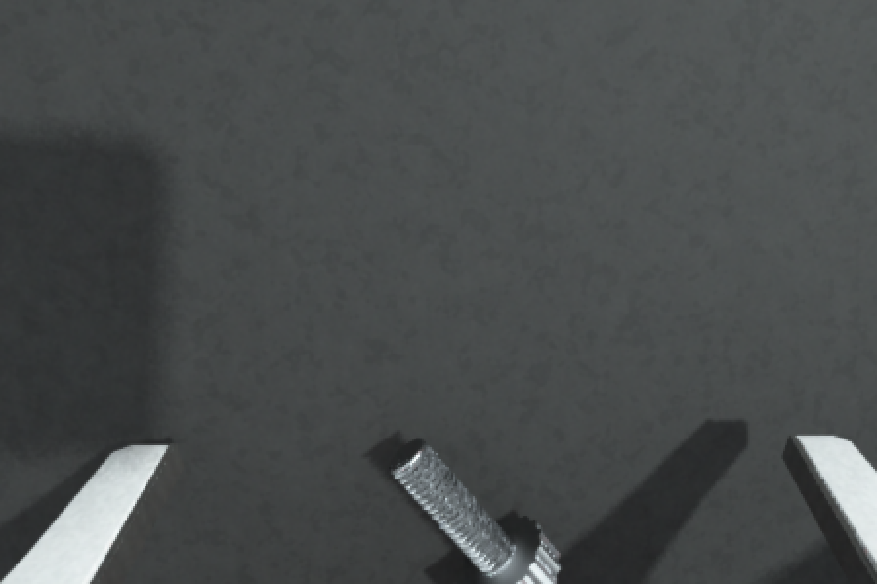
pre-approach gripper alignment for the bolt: 0.2 centimetres right, 1.4 centimetres down
